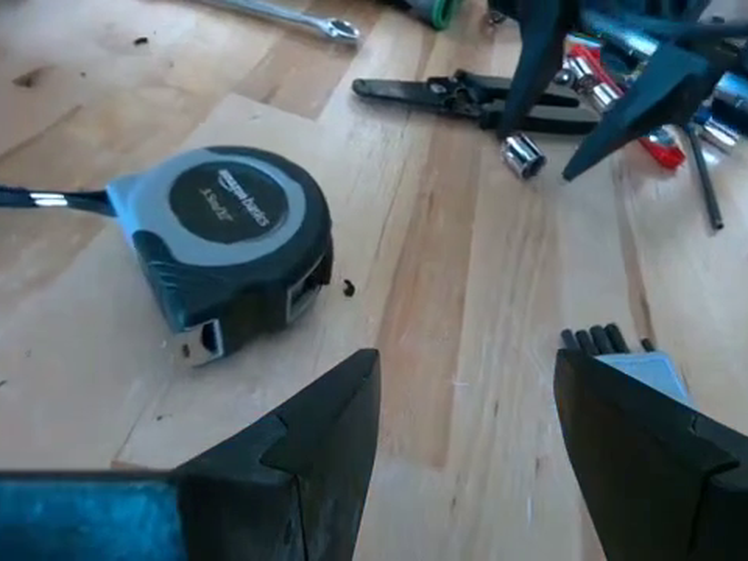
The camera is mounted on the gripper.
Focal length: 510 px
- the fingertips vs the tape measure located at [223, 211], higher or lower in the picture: lower
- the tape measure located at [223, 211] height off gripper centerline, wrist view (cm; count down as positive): -2.5
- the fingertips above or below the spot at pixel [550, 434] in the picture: above
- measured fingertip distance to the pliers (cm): 23.1
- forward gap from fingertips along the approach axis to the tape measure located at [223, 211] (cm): 5.1
